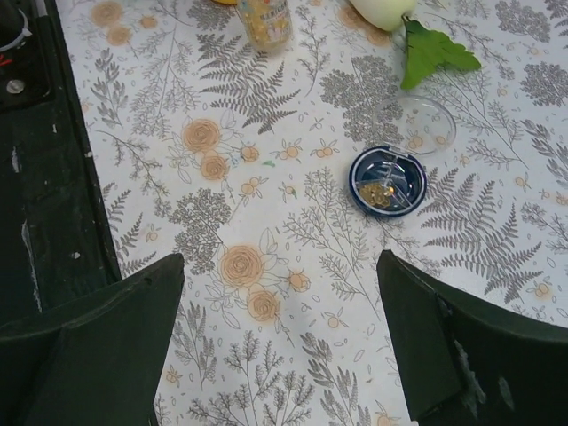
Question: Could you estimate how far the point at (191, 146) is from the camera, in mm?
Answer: 364 mm

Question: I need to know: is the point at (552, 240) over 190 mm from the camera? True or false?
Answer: True

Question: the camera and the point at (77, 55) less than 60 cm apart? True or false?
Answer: True

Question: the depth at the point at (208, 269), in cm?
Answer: 32.4 cm

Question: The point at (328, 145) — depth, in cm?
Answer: 36.2 cm

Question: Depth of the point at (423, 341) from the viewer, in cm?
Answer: 10.2 cm

